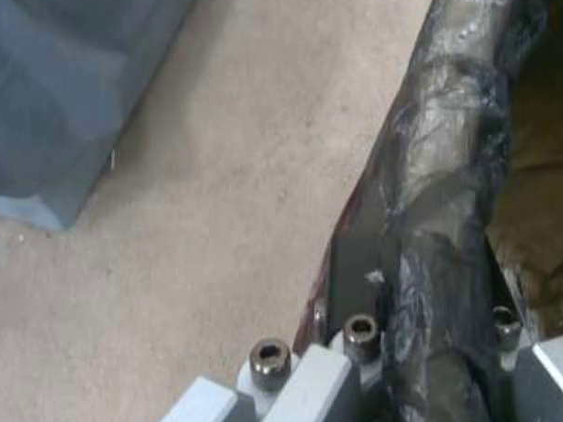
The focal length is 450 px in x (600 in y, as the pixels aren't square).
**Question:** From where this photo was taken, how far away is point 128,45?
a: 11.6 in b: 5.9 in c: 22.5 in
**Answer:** c: 22.5 in

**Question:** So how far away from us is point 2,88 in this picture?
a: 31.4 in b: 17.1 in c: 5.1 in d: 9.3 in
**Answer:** b: 17.1 in

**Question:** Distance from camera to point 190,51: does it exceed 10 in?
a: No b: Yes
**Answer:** b: Yes

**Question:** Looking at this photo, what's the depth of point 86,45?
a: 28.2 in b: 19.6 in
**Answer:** b: 19.6 in

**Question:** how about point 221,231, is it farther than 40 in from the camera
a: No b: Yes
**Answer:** a: No

